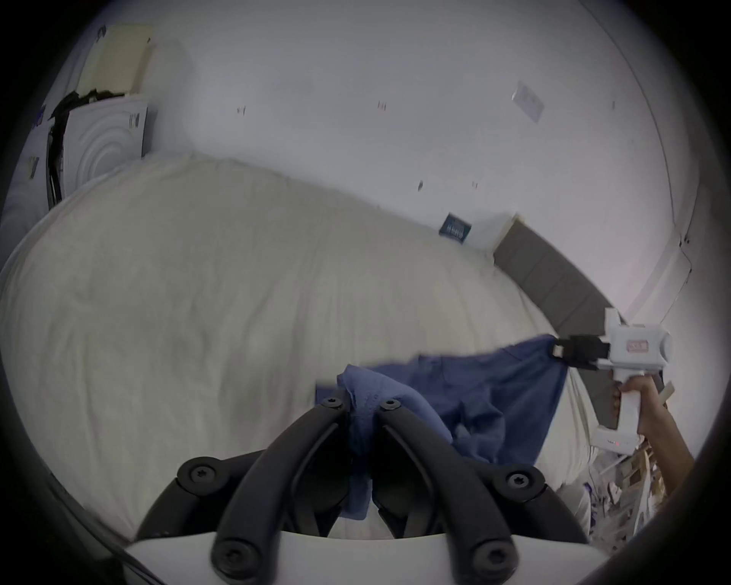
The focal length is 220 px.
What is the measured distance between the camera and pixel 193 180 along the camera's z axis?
0.50 m

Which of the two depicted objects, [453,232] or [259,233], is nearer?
[259,233]

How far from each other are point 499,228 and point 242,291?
1381 mm

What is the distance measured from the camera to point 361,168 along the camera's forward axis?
932 millimetres

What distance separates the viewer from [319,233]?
1.759 feet

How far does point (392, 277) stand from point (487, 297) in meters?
0.39

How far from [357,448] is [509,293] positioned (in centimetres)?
95.0

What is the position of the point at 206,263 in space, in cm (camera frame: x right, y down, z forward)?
(-27.8, -5.3, 30.9)

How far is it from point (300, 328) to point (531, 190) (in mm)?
1460

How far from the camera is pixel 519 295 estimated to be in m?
0.82

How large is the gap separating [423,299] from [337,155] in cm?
81.6

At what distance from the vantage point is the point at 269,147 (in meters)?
0.82

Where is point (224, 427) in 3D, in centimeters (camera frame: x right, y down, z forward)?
(-15.0, 14.2, 16.9)

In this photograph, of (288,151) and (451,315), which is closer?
(451,315)

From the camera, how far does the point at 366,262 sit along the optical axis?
51.9 cm

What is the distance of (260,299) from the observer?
312mm

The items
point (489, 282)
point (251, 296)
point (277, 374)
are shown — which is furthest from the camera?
point (489, 282)

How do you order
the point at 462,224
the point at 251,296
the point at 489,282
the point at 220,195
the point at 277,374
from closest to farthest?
the point at 277,374
the point at 251,296
the point at 220,195
the point at 489,282
the point at 462,224

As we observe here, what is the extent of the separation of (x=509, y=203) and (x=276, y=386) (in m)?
1.41

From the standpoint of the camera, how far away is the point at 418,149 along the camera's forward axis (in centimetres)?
87.5

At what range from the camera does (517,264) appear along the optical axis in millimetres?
937

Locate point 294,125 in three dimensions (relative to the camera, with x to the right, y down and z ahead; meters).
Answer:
(-0.332, -0.777, 0.772)

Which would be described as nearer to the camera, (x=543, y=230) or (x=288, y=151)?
(x=288, y=151)
